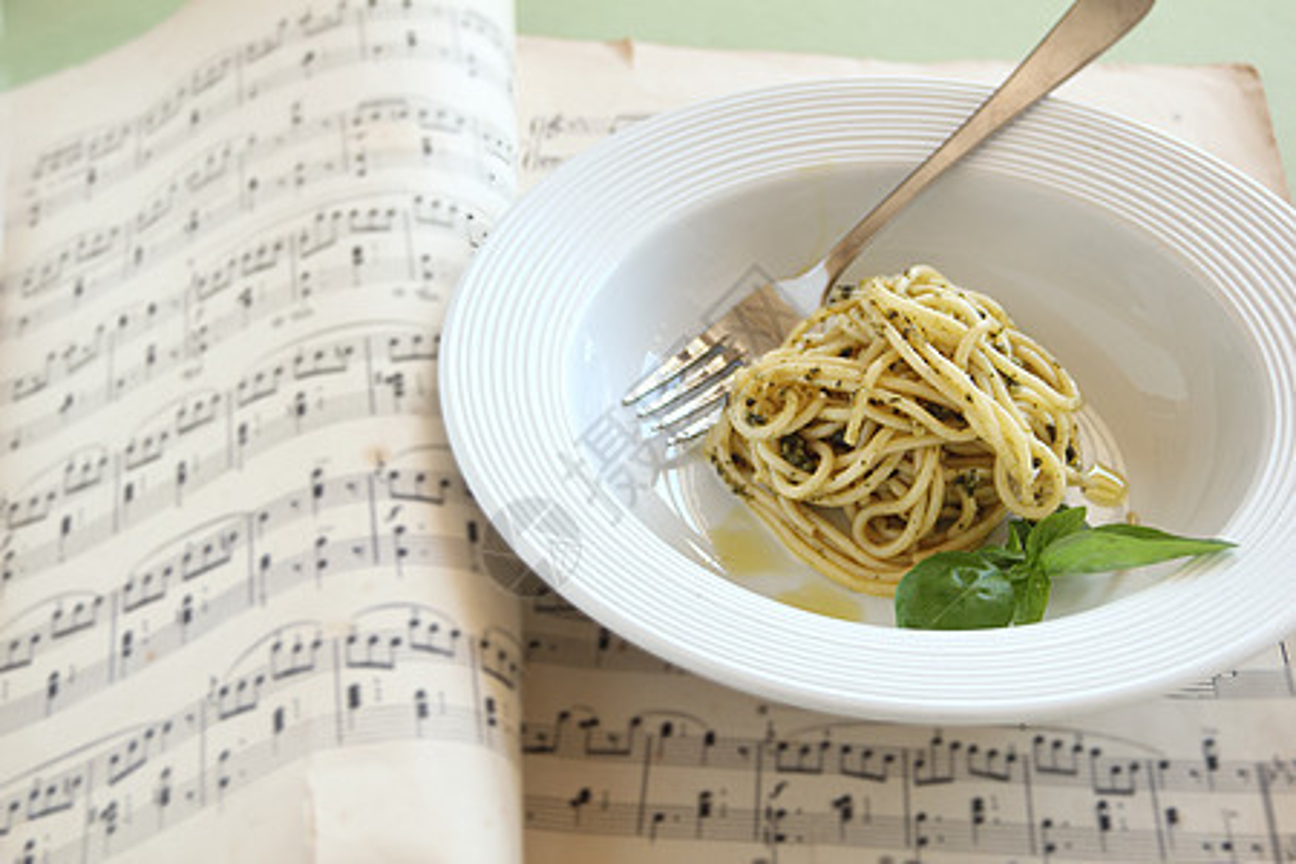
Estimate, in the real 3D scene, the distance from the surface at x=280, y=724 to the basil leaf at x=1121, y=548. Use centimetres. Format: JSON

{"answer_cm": 21.3}

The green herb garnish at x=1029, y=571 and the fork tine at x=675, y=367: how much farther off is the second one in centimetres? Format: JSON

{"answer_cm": 8.2}

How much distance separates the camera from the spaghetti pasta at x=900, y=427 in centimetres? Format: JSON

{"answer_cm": 59.3}

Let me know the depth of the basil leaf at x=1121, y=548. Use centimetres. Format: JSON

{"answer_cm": 52.7}

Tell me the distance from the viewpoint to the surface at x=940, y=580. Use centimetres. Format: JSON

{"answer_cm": 53.9}

